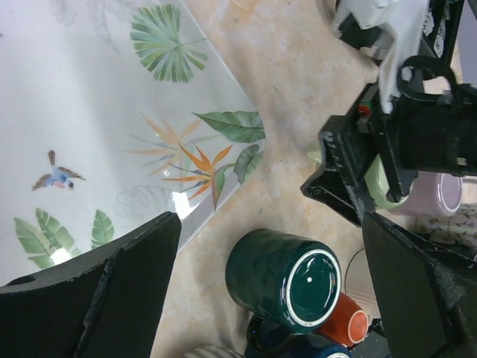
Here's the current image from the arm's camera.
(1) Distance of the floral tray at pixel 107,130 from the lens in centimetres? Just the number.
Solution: 26.3
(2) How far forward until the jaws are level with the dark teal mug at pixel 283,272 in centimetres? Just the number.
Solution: 3.5
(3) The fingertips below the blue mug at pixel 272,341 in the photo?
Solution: no
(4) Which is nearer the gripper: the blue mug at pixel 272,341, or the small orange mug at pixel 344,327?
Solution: blue mug
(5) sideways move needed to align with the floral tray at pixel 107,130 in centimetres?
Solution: left by 13.3
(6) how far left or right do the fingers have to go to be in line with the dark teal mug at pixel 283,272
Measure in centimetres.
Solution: right by 1.2
